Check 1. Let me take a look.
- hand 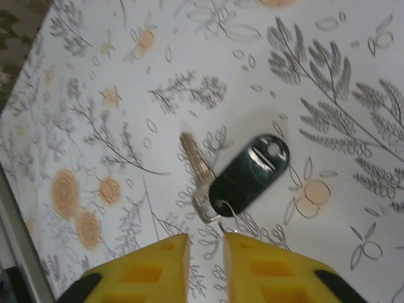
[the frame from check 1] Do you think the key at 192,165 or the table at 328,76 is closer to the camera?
the table
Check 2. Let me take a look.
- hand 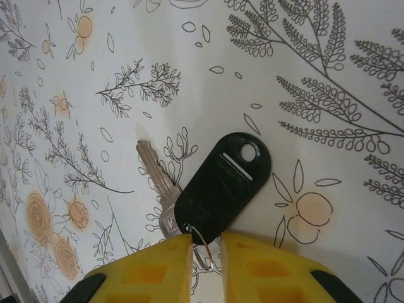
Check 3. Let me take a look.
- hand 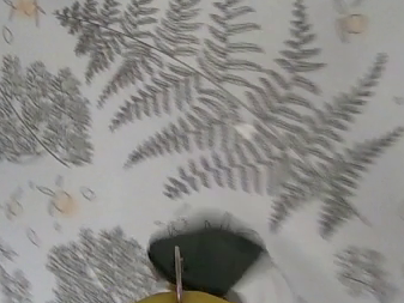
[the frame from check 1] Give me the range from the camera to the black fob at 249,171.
12.0 centimeters
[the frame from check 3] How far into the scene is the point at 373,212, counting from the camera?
17.4 centimeters
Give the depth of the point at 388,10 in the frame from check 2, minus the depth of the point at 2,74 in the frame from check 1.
-25.4 centimeters
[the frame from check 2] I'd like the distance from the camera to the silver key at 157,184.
10.8 centimeters
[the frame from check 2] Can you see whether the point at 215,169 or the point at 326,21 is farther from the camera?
the point at 215,169
